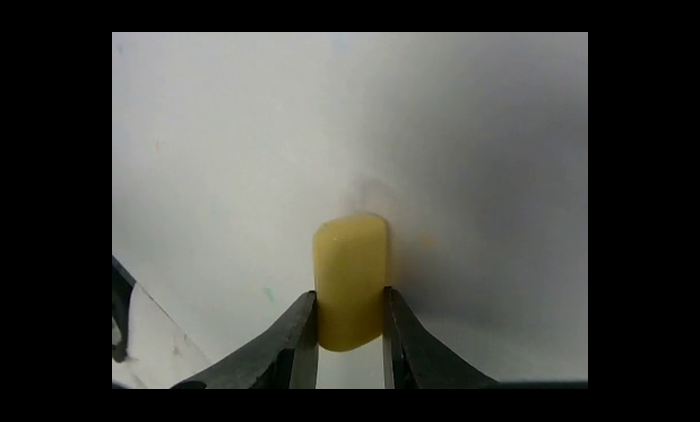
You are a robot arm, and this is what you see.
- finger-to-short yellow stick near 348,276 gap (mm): 18
